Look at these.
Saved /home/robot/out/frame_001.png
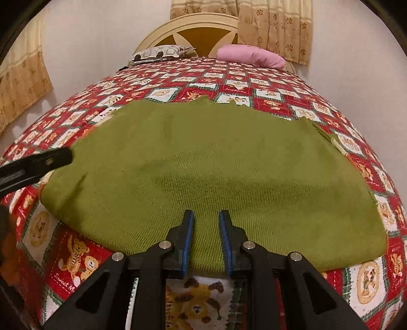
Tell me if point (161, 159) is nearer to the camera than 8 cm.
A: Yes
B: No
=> B: No
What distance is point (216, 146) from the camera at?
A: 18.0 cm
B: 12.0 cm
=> A: 18.0 cm
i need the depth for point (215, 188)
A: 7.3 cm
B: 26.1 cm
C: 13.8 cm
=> C: 13.8 cm
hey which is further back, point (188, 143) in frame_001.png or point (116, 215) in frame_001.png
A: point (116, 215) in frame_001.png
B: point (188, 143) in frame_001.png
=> B: point (188, 143) in frame_001.png
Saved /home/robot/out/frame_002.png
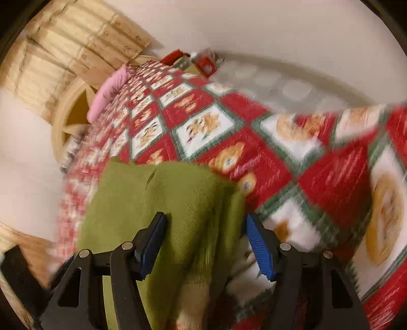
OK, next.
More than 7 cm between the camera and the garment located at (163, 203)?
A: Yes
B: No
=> A: Yes
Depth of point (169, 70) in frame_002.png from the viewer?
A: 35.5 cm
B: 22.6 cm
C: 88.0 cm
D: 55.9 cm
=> D: 55.9 cm
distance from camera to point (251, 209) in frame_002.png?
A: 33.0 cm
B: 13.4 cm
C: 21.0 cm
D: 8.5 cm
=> B: 13.4 cm
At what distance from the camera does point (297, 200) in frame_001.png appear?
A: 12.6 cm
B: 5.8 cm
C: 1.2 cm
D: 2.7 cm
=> A: 12.6 cm
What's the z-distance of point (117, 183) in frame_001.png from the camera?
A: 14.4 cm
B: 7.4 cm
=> A: 14.4 cm
